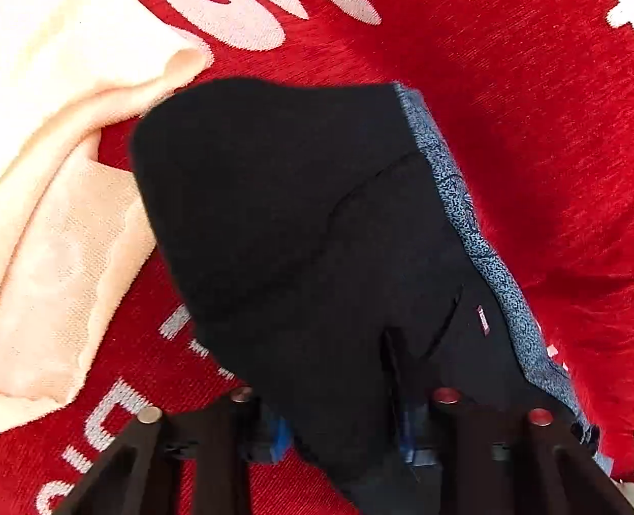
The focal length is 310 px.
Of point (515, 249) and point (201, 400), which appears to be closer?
point (201, 400)

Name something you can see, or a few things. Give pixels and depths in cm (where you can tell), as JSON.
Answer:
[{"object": "red cloth", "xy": [571, 136], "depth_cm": 14.3}, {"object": "pants", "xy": [291, 238]}, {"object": "cream cloth", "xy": [38, 136]}]

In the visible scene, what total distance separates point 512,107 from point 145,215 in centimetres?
21.5

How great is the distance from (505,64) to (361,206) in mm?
136

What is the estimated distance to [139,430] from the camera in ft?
0.205

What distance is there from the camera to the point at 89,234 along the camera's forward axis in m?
0.091

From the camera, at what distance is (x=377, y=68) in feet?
0.643

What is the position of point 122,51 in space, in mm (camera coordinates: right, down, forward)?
(-96, -97, 104)

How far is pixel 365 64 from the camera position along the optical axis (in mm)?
194

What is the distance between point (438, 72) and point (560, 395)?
0.276 meters

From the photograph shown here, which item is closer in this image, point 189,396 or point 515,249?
point 189,396

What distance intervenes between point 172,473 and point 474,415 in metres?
0.079

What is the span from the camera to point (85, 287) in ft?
0.287

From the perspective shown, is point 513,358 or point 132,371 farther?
point 513,358

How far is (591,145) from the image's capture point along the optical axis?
5.37 inches

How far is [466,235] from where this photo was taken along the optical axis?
0.587 ft

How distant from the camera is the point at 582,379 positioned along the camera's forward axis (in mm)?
260

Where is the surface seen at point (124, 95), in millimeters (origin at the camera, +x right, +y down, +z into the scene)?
(-85, -69, 104)
